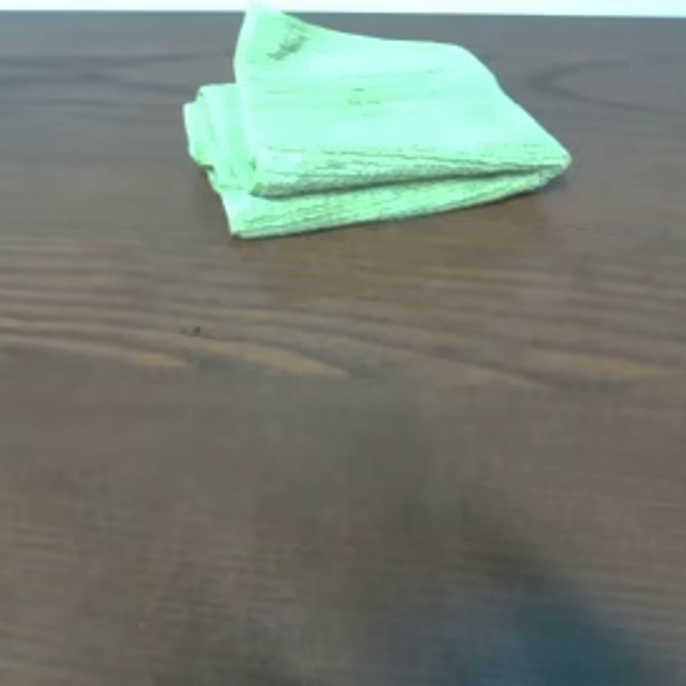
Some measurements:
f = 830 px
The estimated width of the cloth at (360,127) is 154 millimetres.
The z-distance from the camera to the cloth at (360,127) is 377 millimetres.
